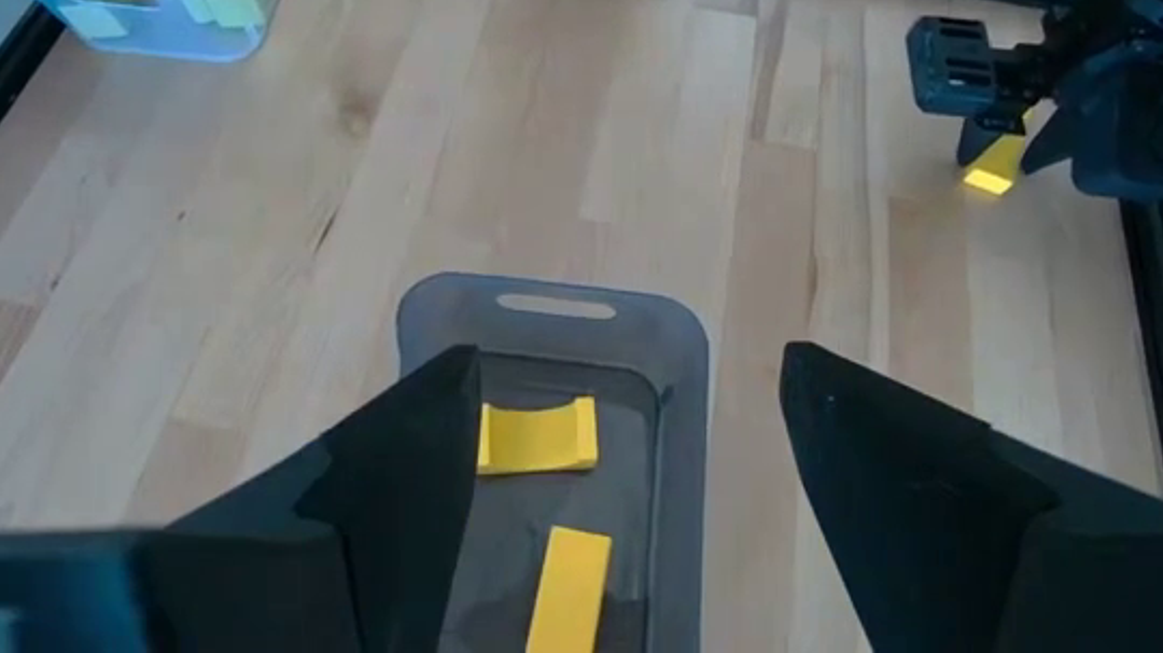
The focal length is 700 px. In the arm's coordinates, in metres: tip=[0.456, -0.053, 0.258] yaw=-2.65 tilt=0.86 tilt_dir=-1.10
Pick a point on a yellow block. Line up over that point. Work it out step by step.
Yellow block: at (565, 619)
Where the gripper would land: (587, 558)
Offset right in the image: about -0.009 m
Offset up in the image: about -0.026 m
Image right, in the arm's axes = (cos(yaw), sin(yaw)) = (cos(-2.65), sin(-2.65)) = (-0.882, -0.472)
Image up, in the arm's axes = (-sin(yaw), cos(yaw)) = (0.472, -0.882)
Move = offset right * image right + offset up * image up = -0.009 * (-0.882, -0.472) + (-0.026) * (0.472, -0.882) = (-0.004, 0.027) m
New position = tip + move = (0.456, -0.053) + (-0.004, 0.027) = (0.452, -0.026) m
Distance to move = sqrt((-0.004)^2 + 0.027^2) = 0.027 m
Lined up already (within 0.02 m)? 0.027 >= 0.02, so no
